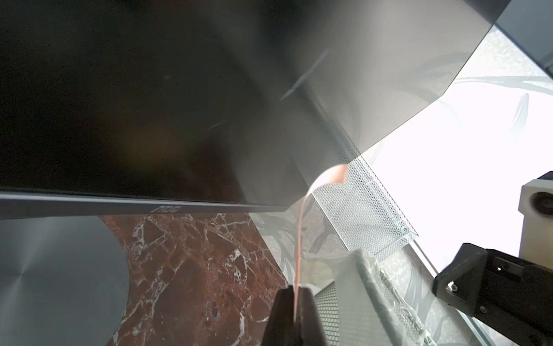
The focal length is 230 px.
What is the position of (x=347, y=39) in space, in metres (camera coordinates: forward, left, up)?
(0.128, -0.041, 0.072)

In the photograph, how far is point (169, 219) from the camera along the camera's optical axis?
1.482 ft

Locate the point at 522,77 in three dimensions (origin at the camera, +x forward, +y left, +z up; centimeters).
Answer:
(61.4, -72.5, 26.3)

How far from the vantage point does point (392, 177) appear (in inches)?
27.66

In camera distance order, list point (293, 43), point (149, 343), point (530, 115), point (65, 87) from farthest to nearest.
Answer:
point (530, 115) → point (149, 343) → point (293, 43) → point (65, 87)

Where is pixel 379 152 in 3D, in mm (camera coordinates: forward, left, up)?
(720, -337, 63)

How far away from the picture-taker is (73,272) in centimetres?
26.6

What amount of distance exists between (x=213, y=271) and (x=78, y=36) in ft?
1.504

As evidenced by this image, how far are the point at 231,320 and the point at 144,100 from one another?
0.433 m

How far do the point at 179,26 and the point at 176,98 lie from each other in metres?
0.030

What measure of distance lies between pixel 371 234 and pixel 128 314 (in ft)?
2.039

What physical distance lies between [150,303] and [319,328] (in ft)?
1.107

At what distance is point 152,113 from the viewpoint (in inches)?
3.97

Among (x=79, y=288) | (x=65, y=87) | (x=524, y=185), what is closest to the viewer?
(x=65, y=87)

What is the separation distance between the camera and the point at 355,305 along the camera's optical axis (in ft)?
0.610

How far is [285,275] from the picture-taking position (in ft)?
2.541

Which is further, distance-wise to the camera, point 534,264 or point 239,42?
point 534,264

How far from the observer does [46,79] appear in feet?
0.234

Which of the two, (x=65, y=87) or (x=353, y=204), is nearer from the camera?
(x=65, y=87)

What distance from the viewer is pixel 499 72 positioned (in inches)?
24.92

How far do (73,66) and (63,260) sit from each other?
27.9 cm

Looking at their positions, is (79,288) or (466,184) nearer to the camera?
(79,288)

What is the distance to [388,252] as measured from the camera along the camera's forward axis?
664mm
